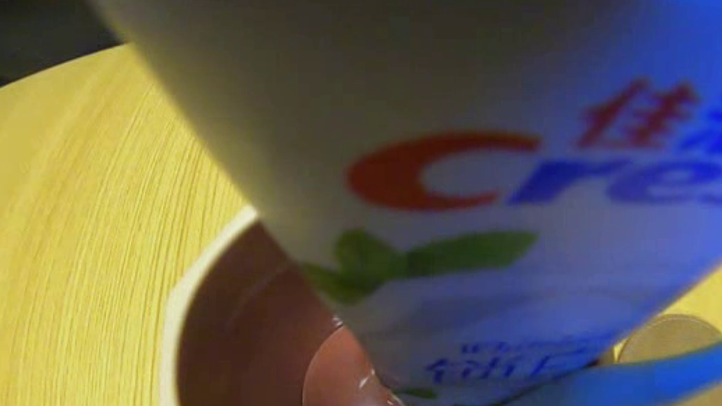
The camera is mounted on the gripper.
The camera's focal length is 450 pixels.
**Question:** How far is the surface at (92, 69) from where the picture was taken, in cm? Leave out the unit.
**Answer:** 44.5

**Question:** How far is the surface at (149, 304) from where the picture was taken, in cm? Leave out the unit.
**Answer:** 28.3

**Question:** How far is the surface at (110, 395) from where the picture was taken, in cm? Leave out the unit.
**Answer:** 24.9

**Question:** How far is the surface at (123, 177) from where the picture was taken, in cm? Leave out the unit.
**Answer:** 35.1

**Question:** How far is the surface at (28, 253) from where the picture was taken, in cm? Leave out the unit.
**Answer:** 32.1

**Question:** How far is the surface at (27, 254) from where the picture was taken, in cm? Leave out the unit.
**Answer:** 32.0

